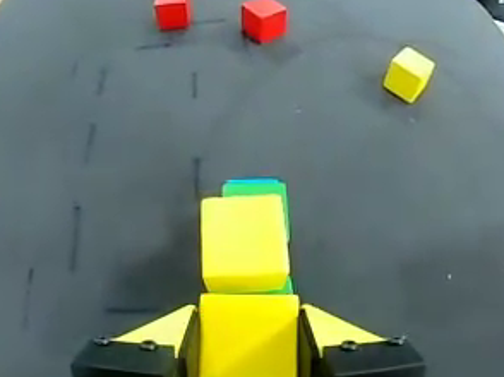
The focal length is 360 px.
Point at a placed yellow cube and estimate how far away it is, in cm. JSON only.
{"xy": [247, 240], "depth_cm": 12.6}
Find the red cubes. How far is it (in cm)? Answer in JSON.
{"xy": [264, 16], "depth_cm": 29.4}
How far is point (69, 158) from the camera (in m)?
0.25
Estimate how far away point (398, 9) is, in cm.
36.4
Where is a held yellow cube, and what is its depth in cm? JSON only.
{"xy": [249, 352], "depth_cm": 10.7}
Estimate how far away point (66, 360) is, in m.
0.18
